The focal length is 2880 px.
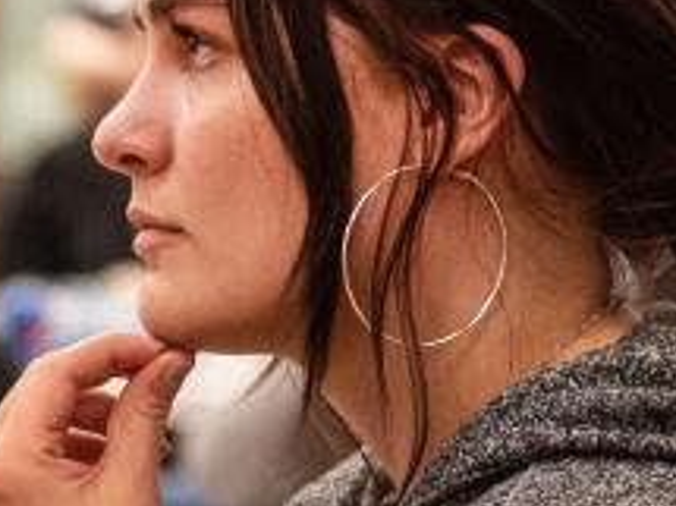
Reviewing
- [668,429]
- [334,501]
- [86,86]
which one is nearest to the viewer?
[668,429]

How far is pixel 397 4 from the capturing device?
1361mm

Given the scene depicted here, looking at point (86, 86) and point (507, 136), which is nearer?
point (507, 136)

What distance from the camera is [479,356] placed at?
4.71 feet

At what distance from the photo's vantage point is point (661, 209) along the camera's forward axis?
4.65 ft

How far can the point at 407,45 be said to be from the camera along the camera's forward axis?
1.36 meters

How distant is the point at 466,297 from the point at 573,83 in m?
0.12

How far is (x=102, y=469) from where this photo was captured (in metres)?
1.50

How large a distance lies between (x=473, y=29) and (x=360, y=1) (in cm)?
6

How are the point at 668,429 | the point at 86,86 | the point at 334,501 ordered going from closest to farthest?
the point at 668,429 → the point at 334,501 → the point at 86,86

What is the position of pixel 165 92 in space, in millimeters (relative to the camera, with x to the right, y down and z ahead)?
(-85, -79, 1420)

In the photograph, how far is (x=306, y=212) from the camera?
4.56 ft

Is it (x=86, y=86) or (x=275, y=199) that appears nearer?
(x=275, y=199)

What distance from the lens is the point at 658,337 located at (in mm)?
1389

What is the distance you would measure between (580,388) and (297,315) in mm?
156

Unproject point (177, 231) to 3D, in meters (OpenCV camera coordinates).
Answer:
(-0.08, -0.01, 1.41)

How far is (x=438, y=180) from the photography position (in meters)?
1.39

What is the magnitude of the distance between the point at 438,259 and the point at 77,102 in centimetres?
542

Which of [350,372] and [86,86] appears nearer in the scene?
[350,372]

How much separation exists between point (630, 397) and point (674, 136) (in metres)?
0.15

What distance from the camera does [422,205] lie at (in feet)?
4.55

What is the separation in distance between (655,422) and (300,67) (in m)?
0.24

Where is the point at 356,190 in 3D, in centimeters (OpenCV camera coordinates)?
(1, -3, 139)
